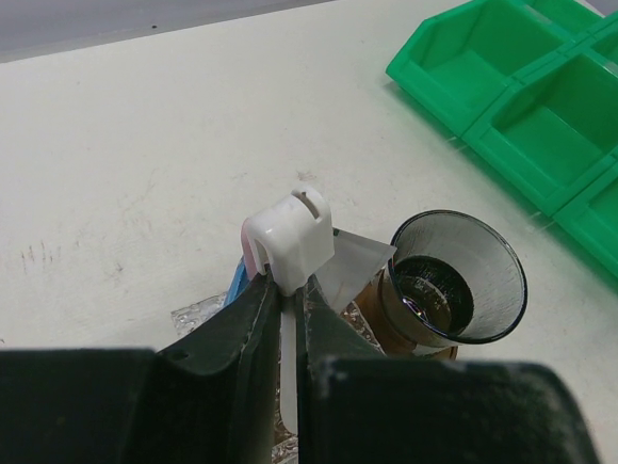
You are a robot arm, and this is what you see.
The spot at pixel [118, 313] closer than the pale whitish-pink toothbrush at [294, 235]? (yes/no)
no
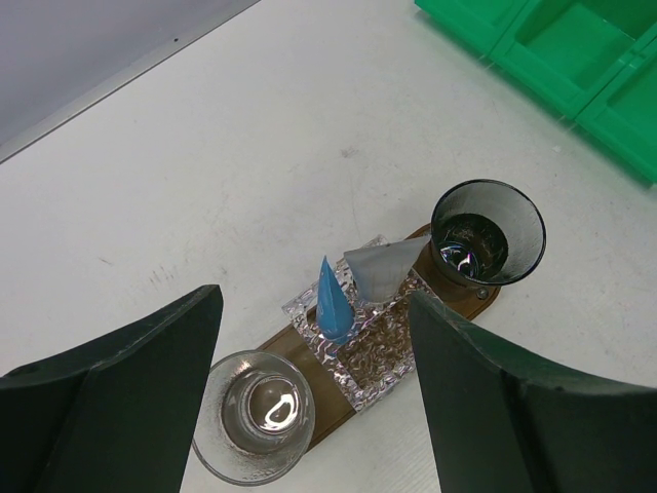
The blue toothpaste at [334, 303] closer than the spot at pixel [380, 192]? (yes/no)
yes
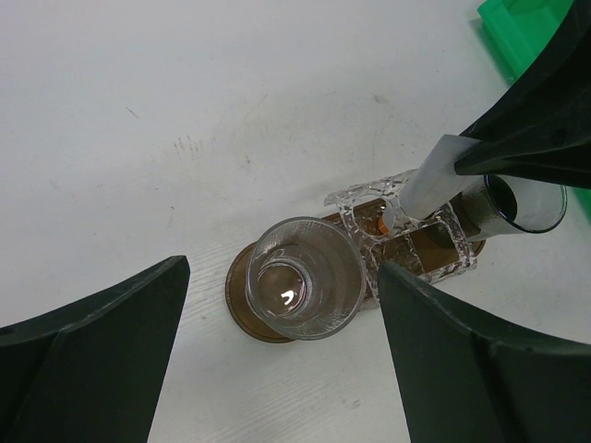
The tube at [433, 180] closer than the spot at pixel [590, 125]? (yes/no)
no
